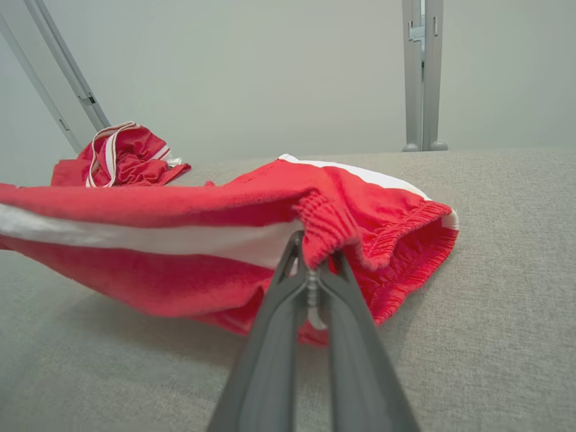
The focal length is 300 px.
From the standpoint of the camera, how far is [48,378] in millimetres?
227

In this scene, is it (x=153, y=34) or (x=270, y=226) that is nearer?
(x=270, y=226)

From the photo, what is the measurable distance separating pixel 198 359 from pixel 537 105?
72.2 centimetres

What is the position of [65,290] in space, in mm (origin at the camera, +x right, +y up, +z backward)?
(-227, -77, -308)

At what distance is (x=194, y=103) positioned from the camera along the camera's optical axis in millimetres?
829

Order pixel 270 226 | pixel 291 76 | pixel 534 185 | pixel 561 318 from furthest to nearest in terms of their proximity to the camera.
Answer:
pixel 291 76, pixel 534 185, pixel 561 318, pixel 270 226

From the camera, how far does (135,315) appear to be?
0.818 ft

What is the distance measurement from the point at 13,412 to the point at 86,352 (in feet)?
0.19

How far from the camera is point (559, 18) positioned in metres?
0.47

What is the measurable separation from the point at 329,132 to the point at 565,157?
0.50 metres

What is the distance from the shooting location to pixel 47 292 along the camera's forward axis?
31.6cm

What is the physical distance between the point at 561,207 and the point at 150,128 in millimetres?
999

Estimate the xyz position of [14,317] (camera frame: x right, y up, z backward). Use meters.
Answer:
(-0.276, -0.102, -0.300)

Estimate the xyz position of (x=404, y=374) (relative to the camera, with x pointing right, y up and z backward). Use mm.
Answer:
(66, -89, -162)

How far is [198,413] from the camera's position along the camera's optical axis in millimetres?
172

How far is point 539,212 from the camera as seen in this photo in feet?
0.75

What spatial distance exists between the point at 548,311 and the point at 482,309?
37 mm

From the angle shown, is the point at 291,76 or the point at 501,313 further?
the point at 291,76

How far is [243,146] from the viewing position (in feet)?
2.79

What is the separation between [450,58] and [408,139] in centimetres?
17.9

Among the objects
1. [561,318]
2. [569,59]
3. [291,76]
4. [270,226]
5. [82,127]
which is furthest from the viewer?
[82,127]

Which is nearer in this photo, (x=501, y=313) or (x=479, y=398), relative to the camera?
(x=479, y=398)

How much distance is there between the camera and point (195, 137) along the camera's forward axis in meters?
0.90
